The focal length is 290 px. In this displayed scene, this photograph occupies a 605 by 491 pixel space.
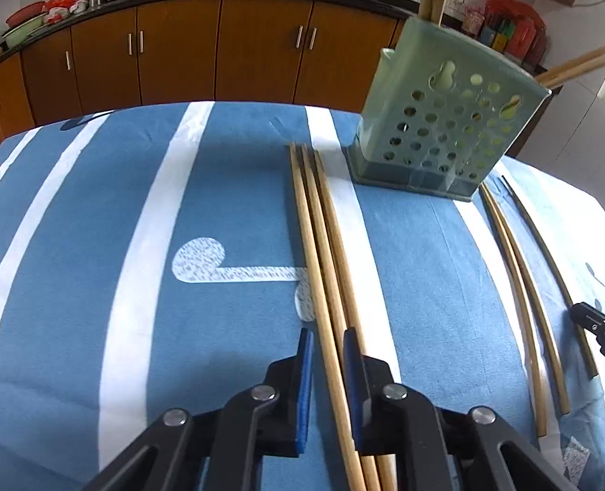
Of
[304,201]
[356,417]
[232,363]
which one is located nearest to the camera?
[356,417]

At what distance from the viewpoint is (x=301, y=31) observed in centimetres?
99.2

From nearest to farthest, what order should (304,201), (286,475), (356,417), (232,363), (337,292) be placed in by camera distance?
(356,417) → (286,475) → (232,363) → (337,292) → (304,201)

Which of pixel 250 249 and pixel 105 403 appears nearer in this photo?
pixel 105 403

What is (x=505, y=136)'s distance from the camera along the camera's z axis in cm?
18.8

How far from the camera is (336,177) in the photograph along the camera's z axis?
0.235 metres

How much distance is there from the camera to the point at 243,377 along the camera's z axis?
128 millimetres

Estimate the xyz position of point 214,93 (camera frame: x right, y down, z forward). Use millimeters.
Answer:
(-427, -723, 1192)

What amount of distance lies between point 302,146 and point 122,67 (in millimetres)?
1340

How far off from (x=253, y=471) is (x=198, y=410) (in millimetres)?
78

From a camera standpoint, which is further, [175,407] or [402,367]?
[402,367]

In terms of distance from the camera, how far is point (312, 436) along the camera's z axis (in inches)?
4.47

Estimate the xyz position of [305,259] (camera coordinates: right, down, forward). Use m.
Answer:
(0.002, 0.009, 0.177)

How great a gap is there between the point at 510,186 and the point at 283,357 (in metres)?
0.353

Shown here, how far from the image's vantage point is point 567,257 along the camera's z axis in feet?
0.787

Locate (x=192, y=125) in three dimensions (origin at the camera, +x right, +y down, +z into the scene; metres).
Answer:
(-0.111, -0.120, 0.257)

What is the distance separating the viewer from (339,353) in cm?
14.2

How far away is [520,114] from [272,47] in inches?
47.38

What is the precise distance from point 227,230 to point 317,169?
9.5 cm

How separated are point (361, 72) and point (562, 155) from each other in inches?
51.41

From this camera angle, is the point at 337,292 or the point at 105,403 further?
the point at 337,292

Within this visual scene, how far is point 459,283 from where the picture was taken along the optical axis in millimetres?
185

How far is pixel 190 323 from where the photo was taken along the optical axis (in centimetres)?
14.1
